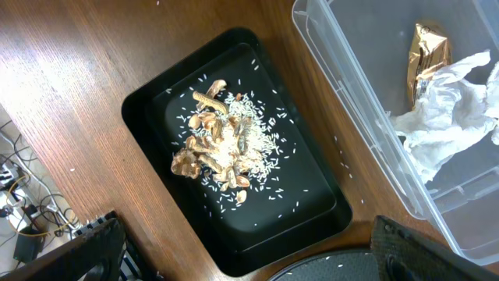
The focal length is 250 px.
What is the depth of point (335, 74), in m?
0.31
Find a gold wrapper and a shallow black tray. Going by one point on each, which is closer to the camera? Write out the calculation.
Gold wrapper: at (430, 57), depth ≈ 27.1 cm
Shallow black tray: at (250, 236), depth ≈ 36.4 cm
Depths: 27.1 < 36.4
Closer to the camera: gold wrapper
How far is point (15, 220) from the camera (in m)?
1.28
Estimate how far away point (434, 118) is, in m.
0.26
